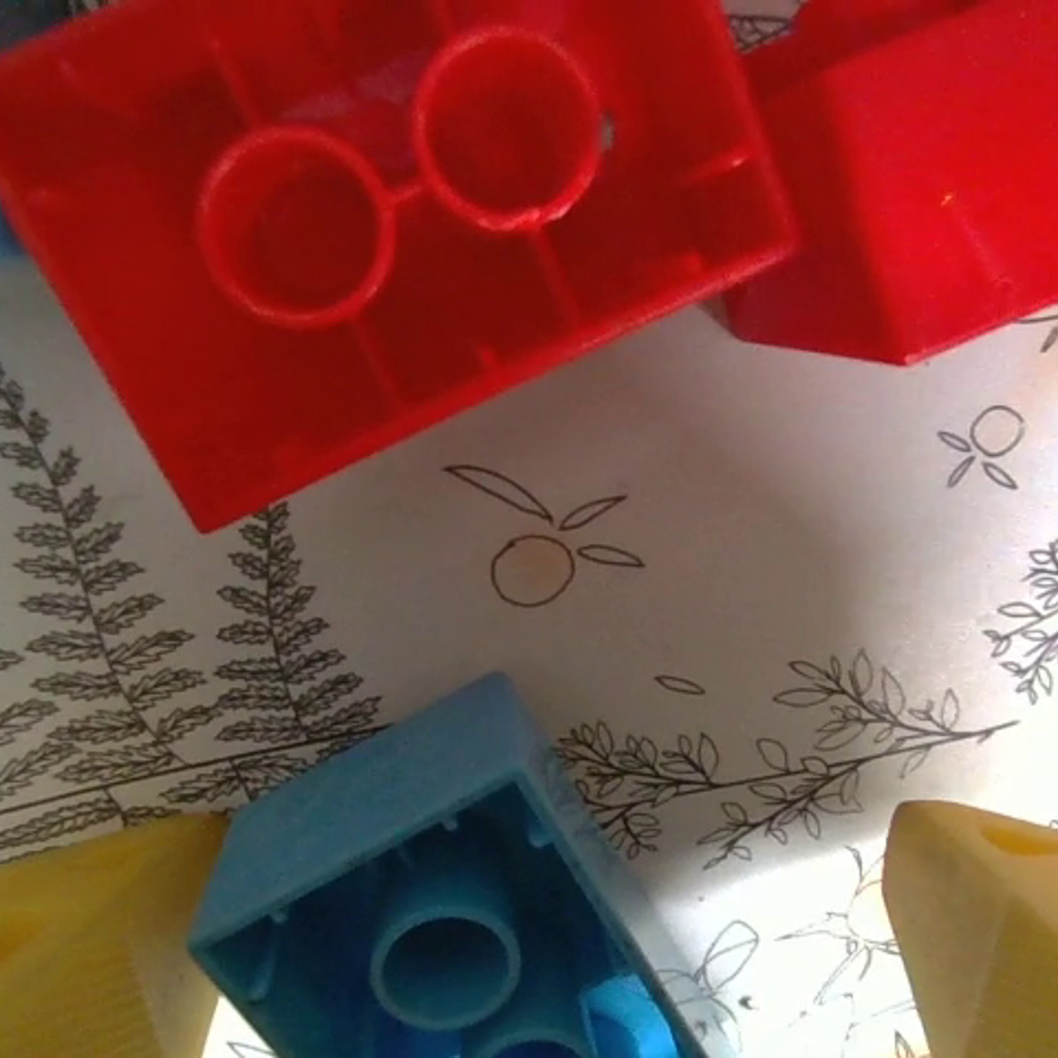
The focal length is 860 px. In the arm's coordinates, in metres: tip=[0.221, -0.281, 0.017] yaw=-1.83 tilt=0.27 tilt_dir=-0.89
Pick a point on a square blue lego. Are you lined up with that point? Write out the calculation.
Square blue lego: pixel (426, 898)
Where the gripper would land: (559, 844)
Gap right in the picture ≈ -0.015 m
Gap up in the picture ≈ 0.004 m
Picture right, in the arm's axes = (cos(yaw), sin(yaw)) = (cos(-1.83), sin(-1.83)) = (-0.256, -0.967)
Picture up, in the arm's axes = (-sin(yaw), cos(yaw)) = (0.967, -0.256)
Move = gap right · picture right + gap up · picture up = -0.015 · (-0.256, -0.967) + 0.004 · (0.967, -0.256) = (0.008, 0.013) m
New position = tip + move = (0.221, -0.281) + (0.008, 0.013) = (0.229, -0.268) m
Length of the move = √(0.008² + 0.013²) = 0.015 m
Lined up (within 0.02 m)? 0.015 < 0.02, so yes
